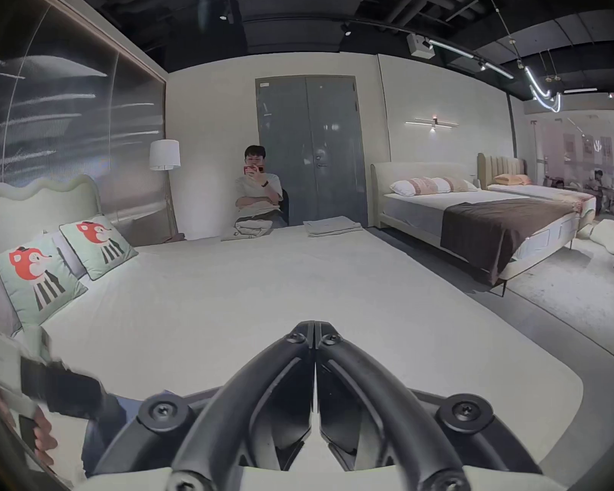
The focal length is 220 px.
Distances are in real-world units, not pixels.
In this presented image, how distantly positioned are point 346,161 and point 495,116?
12.056 ft

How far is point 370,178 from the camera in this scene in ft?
9.677

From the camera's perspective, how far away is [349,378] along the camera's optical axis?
0.069 meters

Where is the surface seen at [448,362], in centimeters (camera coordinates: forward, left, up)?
(28.5, -23.9, -20.8)

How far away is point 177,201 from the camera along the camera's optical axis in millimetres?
2697

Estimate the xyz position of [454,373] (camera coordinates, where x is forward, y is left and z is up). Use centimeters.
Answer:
(26.2, -23.6, -21.7)

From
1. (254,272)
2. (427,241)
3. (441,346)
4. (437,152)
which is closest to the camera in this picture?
(441,346)

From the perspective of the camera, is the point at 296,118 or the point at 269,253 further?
the point at 296,118

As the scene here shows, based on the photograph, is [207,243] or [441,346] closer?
[441,346]

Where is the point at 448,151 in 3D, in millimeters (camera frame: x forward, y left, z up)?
(2917, -2414, 1588)

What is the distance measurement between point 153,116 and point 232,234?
2.422 meters

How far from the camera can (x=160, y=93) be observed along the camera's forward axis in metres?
2.103

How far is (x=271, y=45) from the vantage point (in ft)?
6.806

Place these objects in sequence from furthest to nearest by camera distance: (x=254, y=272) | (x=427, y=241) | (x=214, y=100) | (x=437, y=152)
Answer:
1. (x=437, y=152)
2. (x=214, y=100)
3. (x=427, y=241)
4. (x=254, y=272)

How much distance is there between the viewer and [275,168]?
2775 millimetres

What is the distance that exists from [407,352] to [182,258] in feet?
3.396

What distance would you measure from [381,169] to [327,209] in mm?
954

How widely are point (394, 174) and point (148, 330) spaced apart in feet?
10.113

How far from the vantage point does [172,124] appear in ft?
7.806

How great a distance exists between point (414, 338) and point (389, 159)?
10.182 feet

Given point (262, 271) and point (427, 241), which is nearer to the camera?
point (262, 271)

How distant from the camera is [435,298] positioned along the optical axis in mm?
469

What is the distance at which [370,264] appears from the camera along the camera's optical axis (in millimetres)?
714
